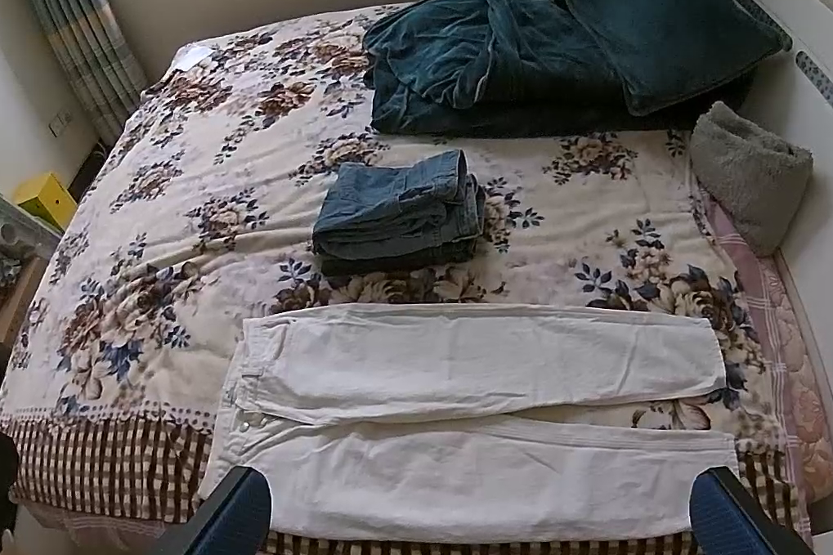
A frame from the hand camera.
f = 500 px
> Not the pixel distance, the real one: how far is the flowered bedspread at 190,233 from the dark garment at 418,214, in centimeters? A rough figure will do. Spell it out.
Fifty-seven centimetres
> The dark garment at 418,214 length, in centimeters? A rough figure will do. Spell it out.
Thirty-one centimetres
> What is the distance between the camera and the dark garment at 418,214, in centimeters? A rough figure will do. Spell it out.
Eighty-five centimetres
